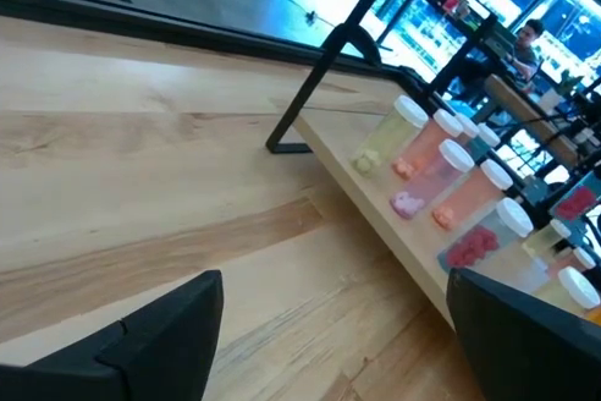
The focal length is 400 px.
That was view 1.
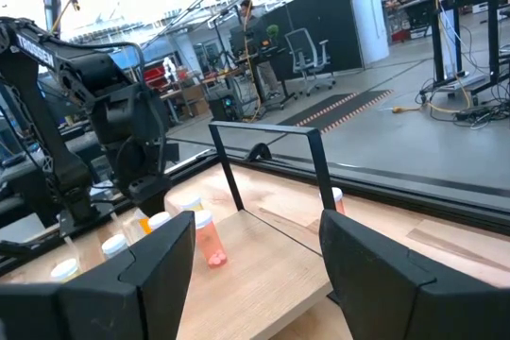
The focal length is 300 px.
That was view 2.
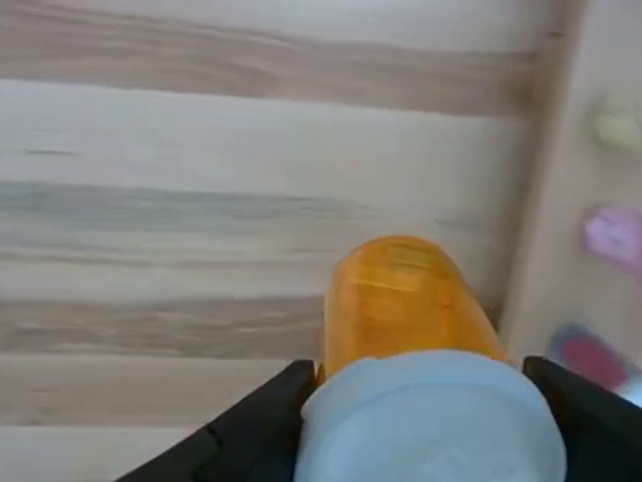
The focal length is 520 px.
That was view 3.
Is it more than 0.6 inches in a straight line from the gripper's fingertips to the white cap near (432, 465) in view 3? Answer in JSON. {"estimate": true}
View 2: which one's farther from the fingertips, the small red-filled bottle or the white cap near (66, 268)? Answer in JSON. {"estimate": "white cap"}
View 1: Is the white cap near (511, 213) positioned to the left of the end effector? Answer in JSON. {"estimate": false}
